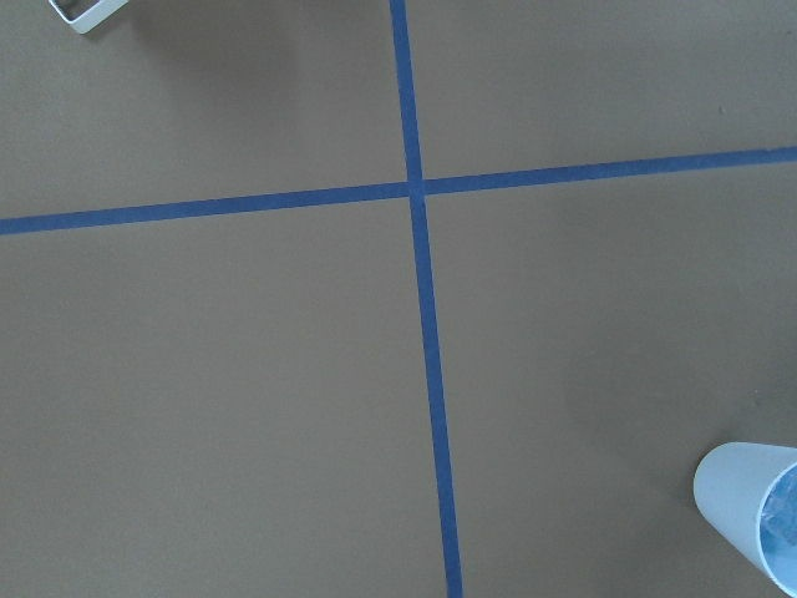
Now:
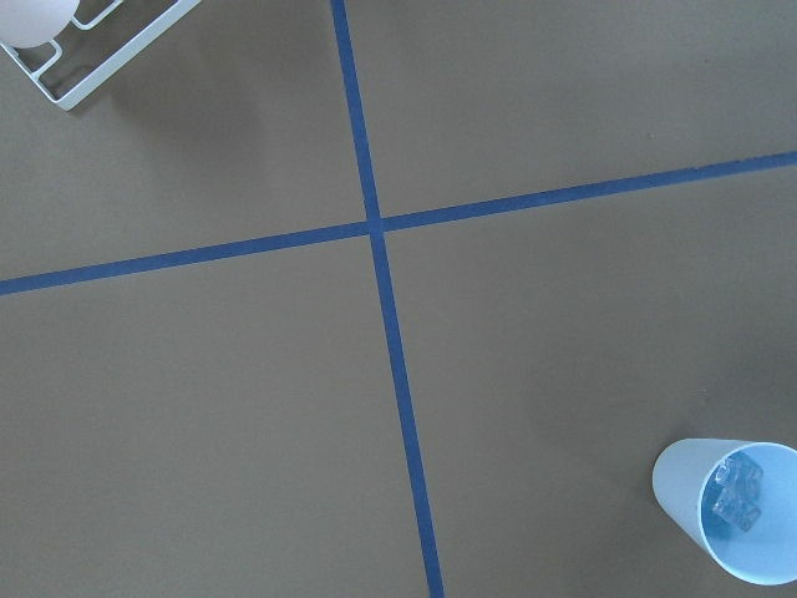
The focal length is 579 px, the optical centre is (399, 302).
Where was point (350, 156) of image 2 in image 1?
[393, 109]
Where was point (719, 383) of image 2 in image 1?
[772, 384]
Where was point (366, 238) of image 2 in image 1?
[405, 201]
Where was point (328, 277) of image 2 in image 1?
[360, 240]
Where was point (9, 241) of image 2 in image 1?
[10, 175]
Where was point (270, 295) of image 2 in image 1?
[296, 256]
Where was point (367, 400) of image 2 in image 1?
[395, 377]
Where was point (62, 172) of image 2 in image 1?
[73, 103]
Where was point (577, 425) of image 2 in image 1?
[618, 419]
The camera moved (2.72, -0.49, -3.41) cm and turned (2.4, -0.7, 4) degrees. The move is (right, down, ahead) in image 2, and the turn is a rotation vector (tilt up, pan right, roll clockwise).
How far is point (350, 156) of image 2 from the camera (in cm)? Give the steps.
Same point in image 1: (393, 109)
Lens distortion: small
Without the rotation = (393, 109) rotated by (-2.4, 0.7, -4) degrees = (388, 136)
Shift in x = 388 - 350 = 38 px
Pixels from centre = 388 - 399 = -11 px
Depth = (focal length * move right - pixels from centre * move ahead) / shift = (579 * 2.72 - (-11) * (-3.41)) / 38 = (1574.88 - 37.51) / 38 = 1537.37 / 38 = 40.5 cm
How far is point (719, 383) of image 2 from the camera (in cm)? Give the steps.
Same point in image 1: (772, 384)
Lens distortion: small
Without the rotation = (772, 384) rotated by (-2.4, 0.7, -4) degrees = (790, 383)
Shift in x = 790 - 719 = 71 px
Pixels from centre = 790 - 399 = 391 px
Depth = (focal length * move right - pixels from centre * move ahead) / shift = (579 * 2.72 - 391 * (-3.41)) / 71 = (1574.88 - (-1333.31)) / 71 = 2908.19 / 71 = 41.0 cm
